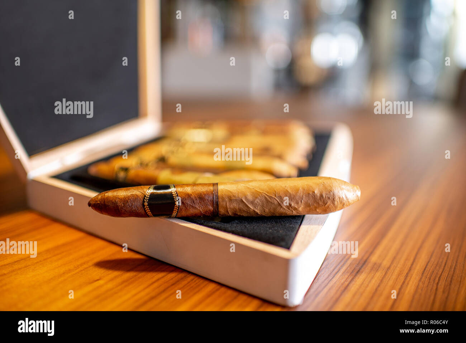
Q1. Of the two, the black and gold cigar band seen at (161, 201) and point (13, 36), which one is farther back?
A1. Point (13, 36) is more distant.

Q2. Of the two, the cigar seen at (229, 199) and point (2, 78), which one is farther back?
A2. Point (2, 78) is more distant.

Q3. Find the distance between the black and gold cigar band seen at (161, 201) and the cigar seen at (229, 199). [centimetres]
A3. Just about 3.7 cm.

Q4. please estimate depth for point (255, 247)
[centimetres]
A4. About 25.4 cm from the camera.

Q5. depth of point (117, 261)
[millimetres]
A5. I'd estimate 289 mm.

